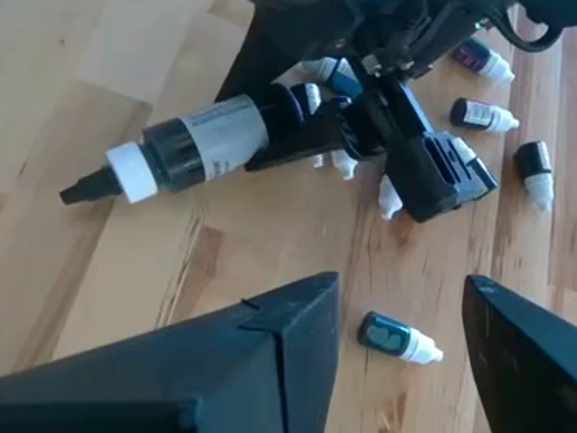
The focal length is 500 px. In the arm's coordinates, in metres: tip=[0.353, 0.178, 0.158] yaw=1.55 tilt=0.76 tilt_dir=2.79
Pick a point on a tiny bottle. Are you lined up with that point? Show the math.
Tiny bottle: pixel (396, 339)
Where the gripper would land, going straight down: (281, 351)
Offset right in the image ≈ 0.060 m
Offset up in the image ≈ 0.007 m
Image right, in the arm's axes = (cos(yaw), sin(yaw)) = (cos(1.55), sin(1.55)) = (0.021, 1.000)
Image up, in the arm's axes = (-sin(yaw), cos(yaw)) = (-1.000, 0.021)
Move = offset right × image right + offset up × image up = 0.060 × (0.021, 1.000) + 0.007 × (-1.000, 0.021) = (-0.006, 0.060) m
New position = tip + move = (0.353, 0.178) + (-0.006, 0.060) = (0.347, 0.238) m
Length of the move = √((-0.006)² + 0.060²) = 0.060 m
Lined up (within 0.02 m)? 0.060 ≥ 0.02, so no
